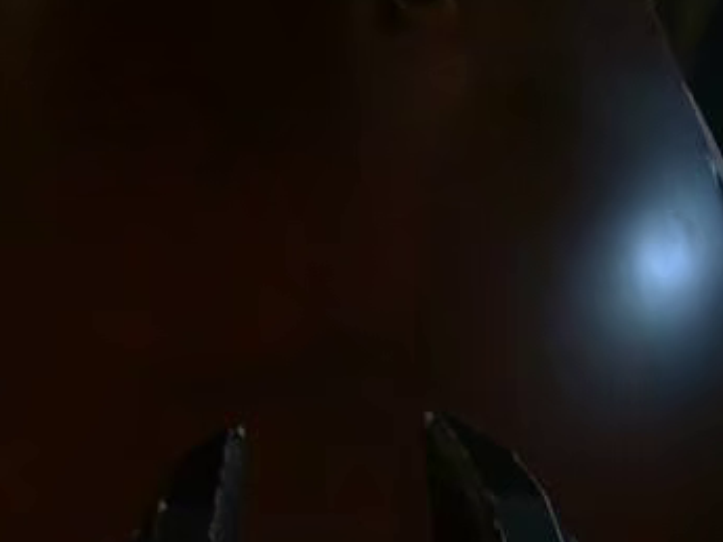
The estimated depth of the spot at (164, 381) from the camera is 11.1 in.
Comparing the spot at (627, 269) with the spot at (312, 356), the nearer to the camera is the spot at (312, 356).
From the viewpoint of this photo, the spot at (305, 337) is 11.8 in away.
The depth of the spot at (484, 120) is 16.7 in.
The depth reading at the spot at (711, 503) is 10.1 in.
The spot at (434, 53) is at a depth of 19.0 in.
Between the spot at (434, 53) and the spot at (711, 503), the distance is 11.7 in.
